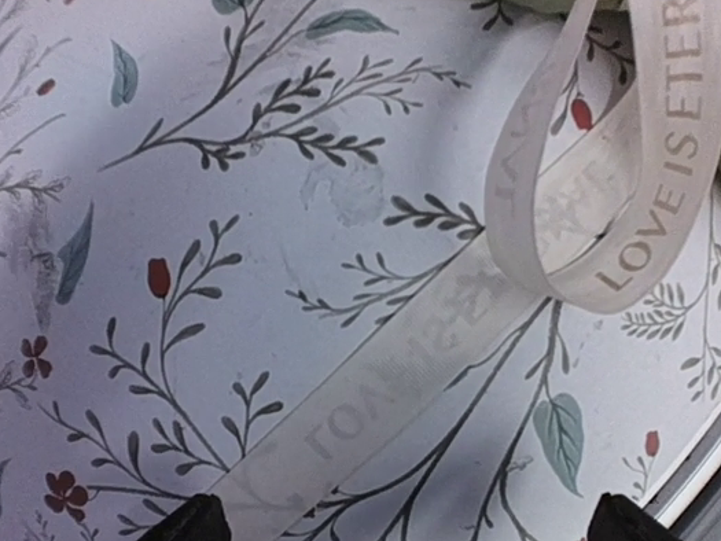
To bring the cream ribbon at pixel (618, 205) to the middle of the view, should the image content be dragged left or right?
left
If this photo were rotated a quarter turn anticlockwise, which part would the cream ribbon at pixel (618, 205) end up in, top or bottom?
top
